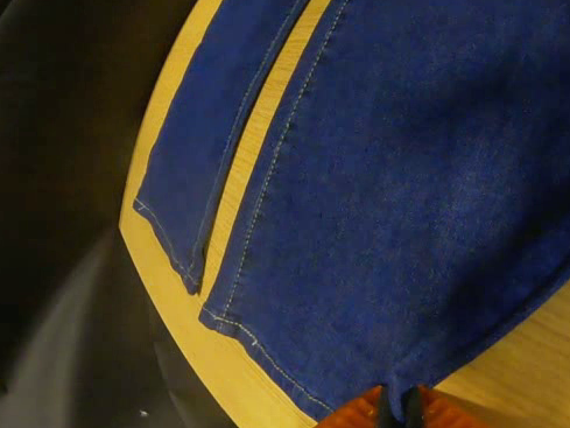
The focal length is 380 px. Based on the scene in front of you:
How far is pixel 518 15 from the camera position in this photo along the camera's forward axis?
0.11 m

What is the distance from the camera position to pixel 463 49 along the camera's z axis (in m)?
0.13

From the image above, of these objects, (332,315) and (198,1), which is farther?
(198,1)

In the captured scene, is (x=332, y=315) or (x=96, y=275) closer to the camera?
(x=332, y=315)

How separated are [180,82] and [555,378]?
1.484ft

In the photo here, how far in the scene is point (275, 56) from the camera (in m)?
0.25

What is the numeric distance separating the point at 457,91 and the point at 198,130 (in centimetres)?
24.4

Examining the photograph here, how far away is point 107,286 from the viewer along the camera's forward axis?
53.6cm

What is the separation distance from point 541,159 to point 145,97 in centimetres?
53.4

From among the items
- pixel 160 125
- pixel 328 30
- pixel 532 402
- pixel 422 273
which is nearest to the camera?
pixel 532 402

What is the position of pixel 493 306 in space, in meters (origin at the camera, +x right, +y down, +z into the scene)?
(0.071, 0.037, 0.111)

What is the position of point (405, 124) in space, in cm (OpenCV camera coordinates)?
(4.9, -4.4, 14.7)

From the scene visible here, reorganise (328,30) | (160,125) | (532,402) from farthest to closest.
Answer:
1. (160,125)
2. (328,30)
3. (532,402)

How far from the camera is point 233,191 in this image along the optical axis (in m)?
0.26

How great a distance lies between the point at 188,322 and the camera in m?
0.31

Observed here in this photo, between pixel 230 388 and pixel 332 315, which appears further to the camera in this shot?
pixel 230 388

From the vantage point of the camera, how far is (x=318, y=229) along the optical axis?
183 millimetres

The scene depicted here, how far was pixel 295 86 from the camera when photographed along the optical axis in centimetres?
21.5

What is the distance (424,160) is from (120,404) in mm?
579

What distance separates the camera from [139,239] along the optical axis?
1.487 feet

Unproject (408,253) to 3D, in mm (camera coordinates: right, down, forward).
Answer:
(49, 18, 141)

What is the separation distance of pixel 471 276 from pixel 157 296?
33.9 cm

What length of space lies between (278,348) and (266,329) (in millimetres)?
15
